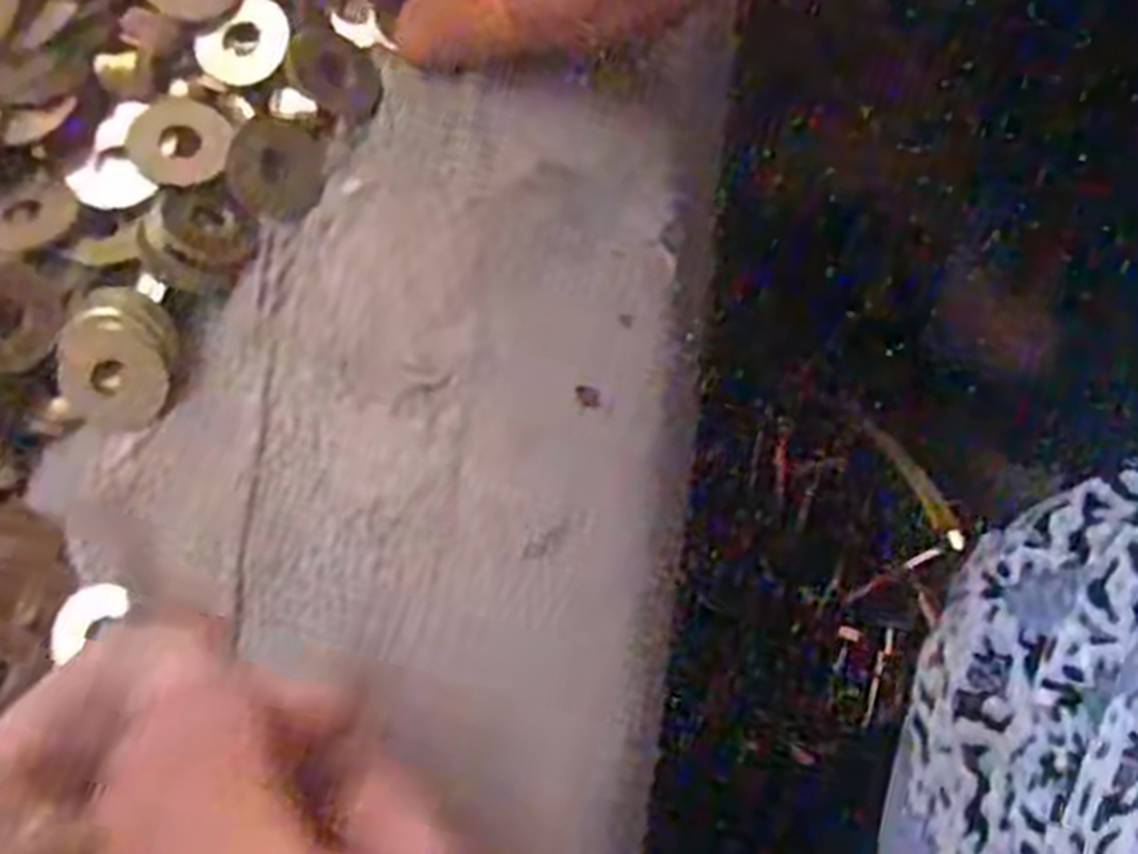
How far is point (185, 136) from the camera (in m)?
0.265
